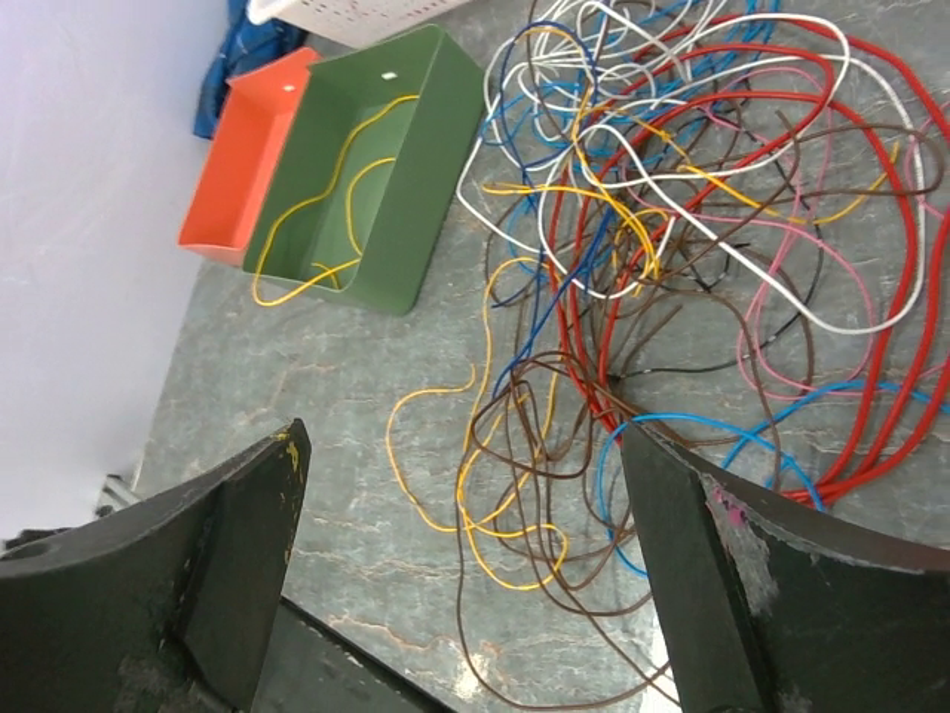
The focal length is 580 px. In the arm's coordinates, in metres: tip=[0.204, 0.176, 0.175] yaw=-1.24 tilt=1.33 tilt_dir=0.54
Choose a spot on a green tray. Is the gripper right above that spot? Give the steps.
Green tray: at (404, 196)
Going straight down, the gripper lands at: (699, 504)
Gap right in the picture ≈ -0.153 m
Gap up in the picture ≈ 0.220 m
Picture right, in the arm's axes = (cos(yaw), sin(yaw)) = (cos(-1.24), sin(-1.24)) = (0.325, -0.946)
Picture up, in the arm's axes = (-sin(yaw), cos(yaw)) = (0.946, 0.325)
Move = gap right × picture right + gap up × picture up = -0.153 × (0.325, -0.946) + 0.220 × (0.946, 0.325) = (0.158, 0.216) m
Target = tip + move = (0.204, 0.176) + (0.158, 0.216) = (0.362, 0.392) m
Length of the move = √(0.158² + 0.216²) = 0.268 m
Lined up (within 0.02 m)? 0.268 ≥ 0.02, so no
